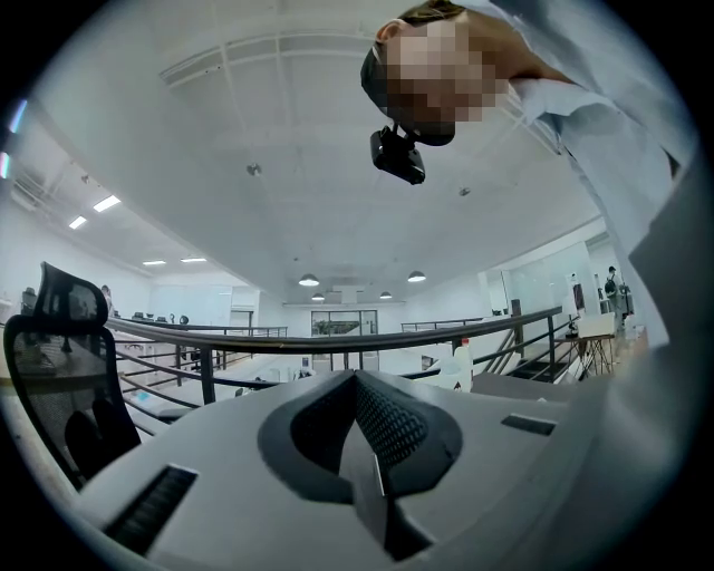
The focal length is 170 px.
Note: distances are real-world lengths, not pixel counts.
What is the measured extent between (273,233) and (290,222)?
68.4 centimetres

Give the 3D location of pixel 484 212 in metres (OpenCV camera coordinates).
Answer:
(2.941, -1.712, 3.228)

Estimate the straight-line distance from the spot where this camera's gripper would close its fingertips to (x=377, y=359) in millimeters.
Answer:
9078

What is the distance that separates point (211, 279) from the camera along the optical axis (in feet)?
15.248

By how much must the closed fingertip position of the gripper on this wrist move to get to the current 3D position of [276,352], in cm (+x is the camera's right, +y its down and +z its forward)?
(-40.1, 26.9, 61.5)

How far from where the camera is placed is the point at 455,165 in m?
2.320

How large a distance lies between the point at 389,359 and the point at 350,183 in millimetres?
7996

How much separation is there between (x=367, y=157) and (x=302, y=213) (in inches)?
74.42

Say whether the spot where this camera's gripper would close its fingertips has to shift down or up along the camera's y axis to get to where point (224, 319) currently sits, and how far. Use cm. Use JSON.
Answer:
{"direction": "down", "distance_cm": 102.5}

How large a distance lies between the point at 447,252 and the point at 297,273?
538.1 cm

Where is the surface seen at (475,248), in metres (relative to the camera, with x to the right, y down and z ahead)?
(2.873, -0.921, 3.618)

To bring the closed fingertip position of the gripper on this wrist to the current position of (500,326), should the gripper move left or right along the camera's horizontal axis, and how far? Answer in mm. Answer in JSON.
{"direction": "right", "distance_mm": 967}

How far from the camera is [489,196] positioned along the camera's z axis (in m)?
2.883

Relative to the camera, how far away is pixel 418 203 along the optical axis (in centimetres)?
333.5

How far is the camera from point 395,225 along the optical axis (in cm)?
410.3

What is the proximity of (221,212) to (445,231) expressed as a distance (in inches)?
204.48

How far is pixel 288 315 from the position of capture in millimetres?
7087

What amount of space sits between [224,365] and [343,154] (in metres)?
4.537

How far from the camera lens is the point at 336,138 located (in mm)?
1958

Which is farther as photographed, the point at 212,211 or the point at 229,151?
the point at 212,211

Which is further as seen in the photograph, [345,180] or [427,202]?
[427,202]

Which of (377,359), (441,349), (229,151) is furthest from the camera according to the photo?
(377,359)

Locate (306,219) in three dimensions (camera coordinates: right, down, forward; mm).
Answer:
(-1235, -1564, 3720)

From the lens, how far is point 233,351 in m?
0.686

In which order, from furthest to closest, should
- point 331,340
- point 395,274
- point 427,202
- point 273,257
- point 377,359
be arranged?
point 377,359 → point 395,274 → point 273,257 → point 427,202 → point 331,340

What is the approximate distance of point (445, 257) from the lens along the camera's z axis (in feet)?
15.415

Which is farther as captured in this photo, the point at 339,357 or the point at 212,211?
the point at 339,357
